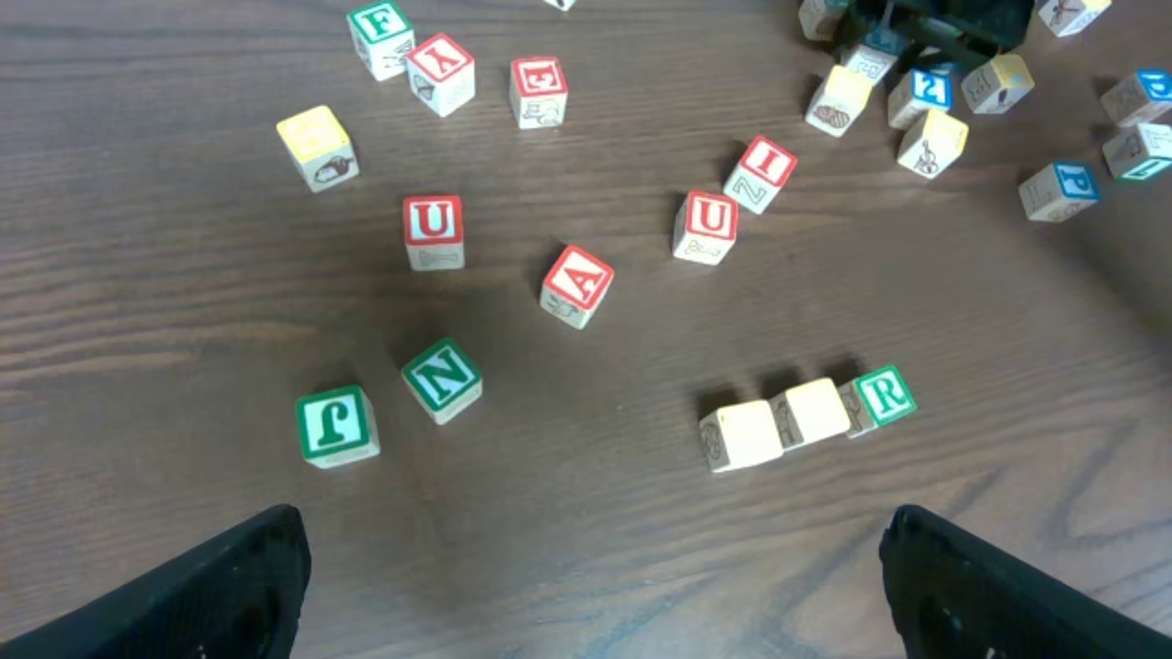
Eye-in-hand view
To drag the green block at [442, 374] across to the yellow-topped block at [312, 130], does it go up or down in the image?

up

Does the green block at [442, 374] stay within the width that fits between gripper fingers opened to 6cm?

yes

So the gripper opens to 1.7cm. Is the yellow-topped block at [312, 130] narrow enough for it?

no

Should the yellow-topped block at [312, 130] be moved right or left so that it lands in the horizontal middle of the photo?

right

